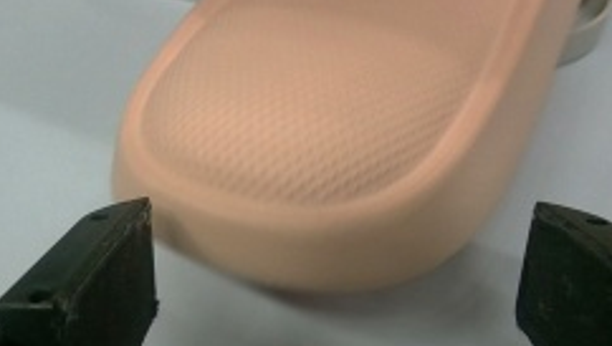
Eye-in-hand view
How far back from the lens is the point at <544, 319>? 9.3 centimeters
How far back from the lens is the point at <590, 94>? 17.0 centimeters
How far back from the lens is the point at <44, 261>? 7.3 centimeters
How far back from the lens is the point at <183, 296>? 14.0 centimeters
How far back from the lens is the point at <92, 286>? 7.1 centimeters
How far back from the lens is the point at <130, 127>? 11.1 centimeters
